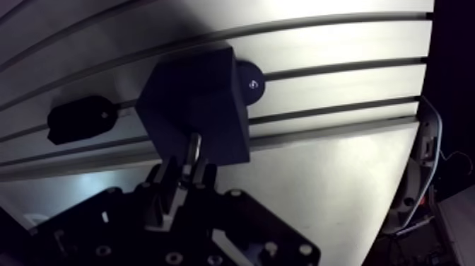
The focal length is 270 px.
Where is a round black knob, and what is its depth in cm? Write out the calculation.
Pixel: (248, 83)
Edge pixels: (248, 61), (256, 101)
Size in pixels = √((256 - 248)² + (101 - 61)²) = 41 px
Real size ≈ 3.8 cm
Distance = focal length · real size / size in pixels = 270 · 3.8 / 41 = 25.0 cm
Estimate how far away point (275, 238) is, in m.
0.099
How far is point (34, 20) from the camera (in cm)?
19.9
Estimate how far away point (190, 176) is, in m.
0.168
